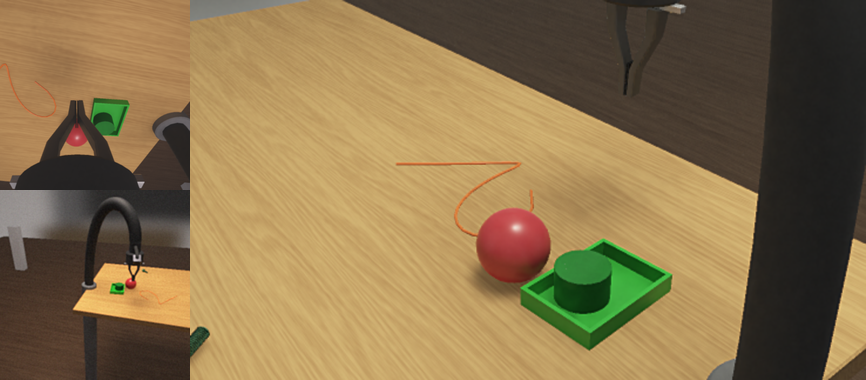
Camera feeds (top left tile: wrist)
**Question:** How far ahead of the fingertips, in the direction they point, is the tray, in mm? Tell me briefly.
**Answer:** Approx. 126 mm.

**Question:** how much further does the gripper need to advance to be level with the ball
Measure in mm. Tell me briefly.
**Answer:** 69 mm more.

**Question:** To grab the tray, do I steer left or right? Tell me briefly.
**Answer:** Right.

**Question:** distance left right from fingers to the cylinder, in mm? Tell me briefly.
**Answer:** 63 mm right to line up with the cylinder.

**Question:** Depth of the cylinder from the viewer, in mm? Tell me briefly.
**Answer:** About 327 mm.

